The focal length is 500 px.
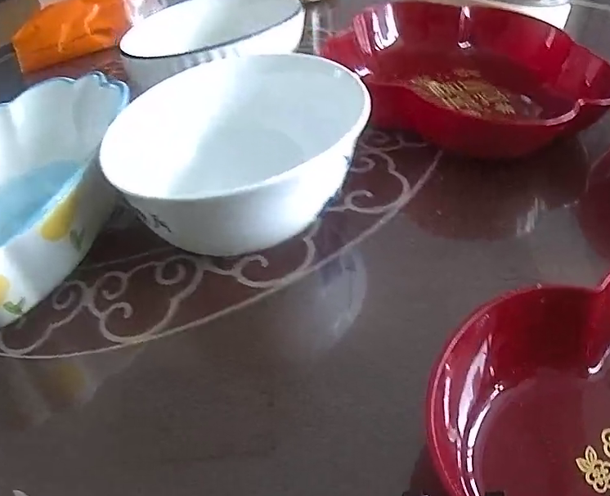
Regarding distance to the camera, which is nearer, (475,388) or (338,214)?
(475,388)

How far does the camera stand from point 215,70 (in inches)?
9.46

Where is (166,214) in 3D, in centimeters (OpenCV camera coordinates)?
(-5.1, -1.4, 17.9)

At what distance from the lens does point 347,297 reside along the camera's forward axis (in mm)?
202

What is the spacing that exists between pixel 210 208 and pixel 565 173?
19.0 centimetres

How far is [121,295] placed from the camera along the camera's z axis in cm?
21.9

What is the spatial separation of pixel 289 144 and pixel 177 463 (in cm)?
14.6

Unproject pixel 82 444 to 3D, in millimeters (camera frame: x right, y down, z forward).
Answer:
(-90, 67, 172)

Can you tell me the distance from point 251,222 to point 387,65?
7.53 inches

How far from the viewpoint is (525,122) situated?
0.214m

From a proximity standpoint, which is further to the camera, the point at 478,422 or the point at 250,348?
the point at 250,348

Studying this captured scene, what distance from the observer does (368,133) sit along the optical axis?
28.3 centimetres

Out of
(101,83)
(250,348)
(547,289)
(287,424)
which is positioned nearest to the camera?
(547,289)

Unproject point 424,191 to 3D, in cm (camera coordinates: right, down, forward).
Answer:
(5.7, -2.8, 24.3)

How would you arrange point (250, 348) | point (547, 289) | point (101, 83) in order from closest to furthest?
point (547, 289), point (250, 348), point (101, 83)

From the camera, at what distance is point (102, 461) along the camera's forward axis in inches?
6.55

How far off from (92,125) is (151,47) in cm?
7.0

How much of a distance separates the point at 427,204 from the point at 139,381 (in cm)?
15.0

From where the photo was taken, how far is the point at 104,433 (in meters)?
0.174

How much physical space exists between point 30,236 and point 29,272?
0.069 ft

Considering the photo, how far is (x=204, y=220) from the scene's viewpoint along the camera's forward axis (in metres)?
0.179

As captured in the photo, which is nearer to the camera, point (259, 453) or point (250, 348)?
point (259, 453)

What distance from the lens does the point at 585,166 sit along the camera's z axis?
9.98 inches
